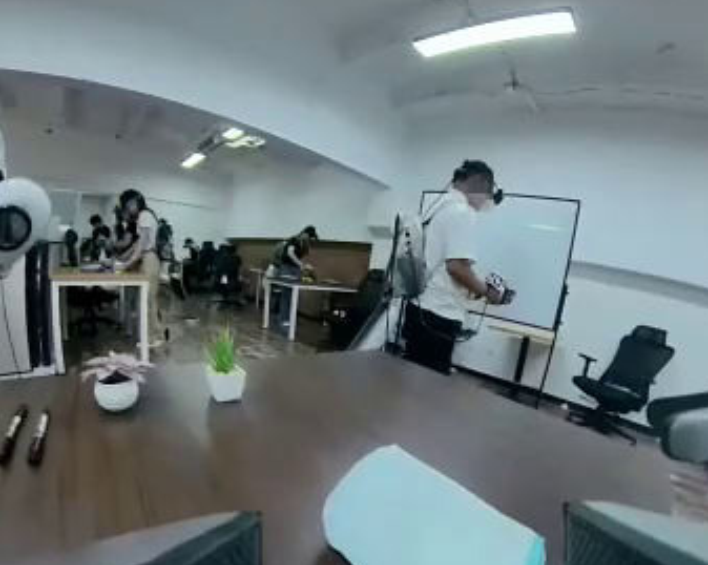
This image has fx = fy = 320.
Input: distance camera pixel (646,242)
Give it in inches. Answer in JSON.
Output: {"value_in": 80.0}
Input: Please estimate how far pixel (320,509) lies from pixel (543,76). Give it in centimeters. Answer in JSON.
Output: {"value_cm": 344.2}
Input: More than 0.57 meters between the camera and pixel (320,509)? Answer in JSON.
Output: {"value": false}
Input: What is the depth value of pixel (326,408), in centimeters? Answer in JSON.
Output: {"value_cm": 48.1}
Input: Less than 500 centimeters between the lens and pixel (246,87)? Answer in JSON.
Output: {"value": true}
